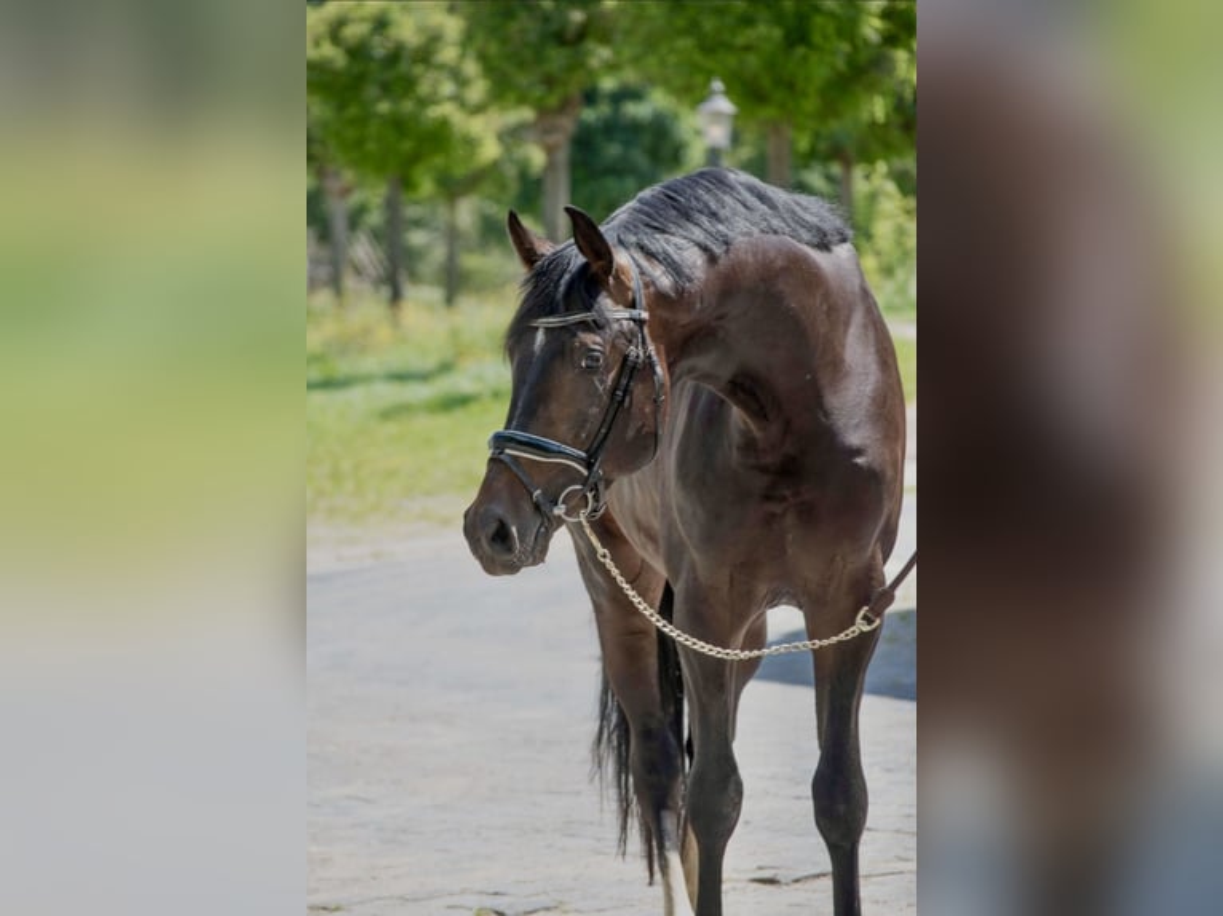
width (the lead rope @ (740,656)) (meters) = 0.018
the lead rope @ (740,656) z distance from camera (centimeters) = 463.1
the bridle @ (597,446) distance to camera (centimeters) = 424.7
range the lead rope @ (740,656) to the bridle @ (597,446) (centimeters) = 60.7
